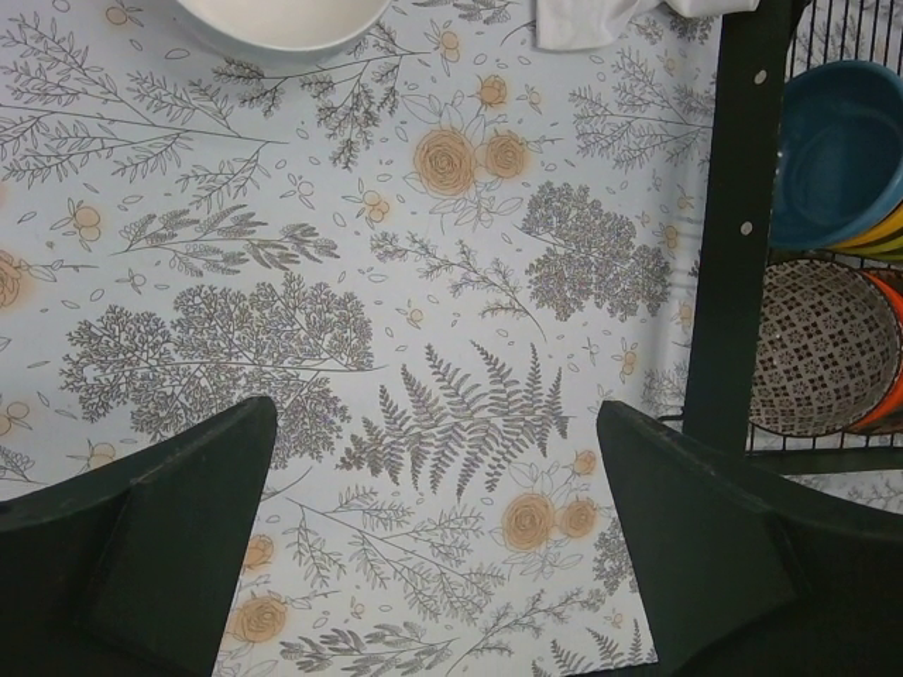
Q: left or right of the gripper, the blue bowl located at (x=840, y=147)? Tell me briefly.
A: Right, I think.
